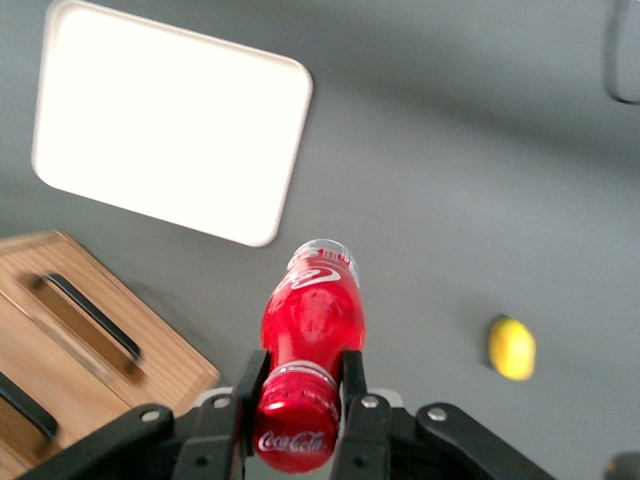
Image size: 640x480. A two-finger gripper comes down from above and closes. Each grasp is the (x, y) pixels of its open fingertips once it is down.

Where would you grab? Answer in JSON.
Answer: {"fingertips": [[479, 345], [538, 358]]}

